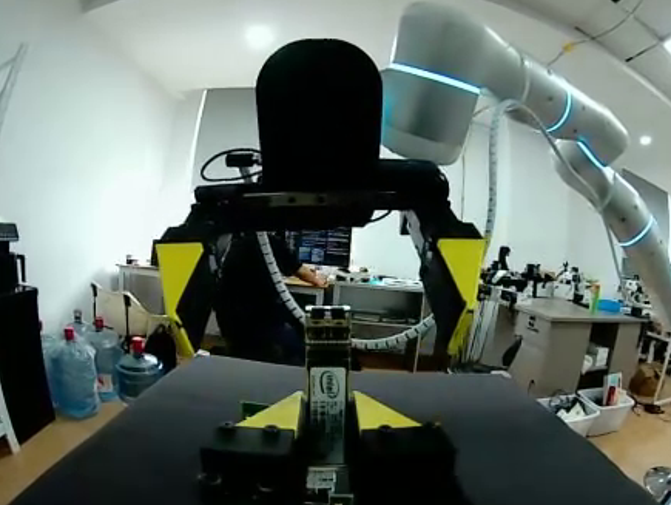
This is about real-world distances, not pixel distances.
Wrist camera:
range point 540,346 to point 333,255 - 1.78 m
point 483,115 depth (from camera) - 2.85 m
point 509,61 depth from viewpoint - 0.26 m
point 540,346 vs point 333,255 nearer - point 540,346
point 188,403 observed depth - 0.41 m
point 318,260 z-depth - 2.77 m
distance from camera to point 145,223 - 2.68 m
